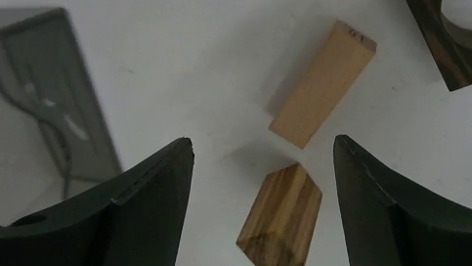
Q1. If this photo were rotated a quarter turn counterclockwise, would the light tan wooden block at column 347, row 51 end up below or above the dark wood block at column 468, row 57?
A1. Below.

Q2. Suppose the light tan wooden block at column 347, row 51 gets carried past the dark wood block at column 468, row 57 to its far side. Would it go right or left across the image?
A2. Right.

